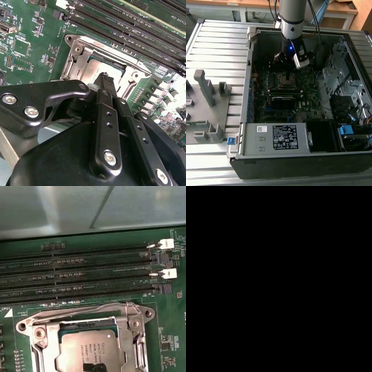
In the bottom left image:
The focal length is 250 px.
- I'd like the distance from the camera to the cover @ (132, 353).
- 0.180 m
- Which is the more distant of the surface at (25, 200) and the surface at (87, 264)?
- the surface at (87, 264)
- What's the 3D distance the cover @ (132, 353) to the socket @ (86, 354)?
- 0.034 m
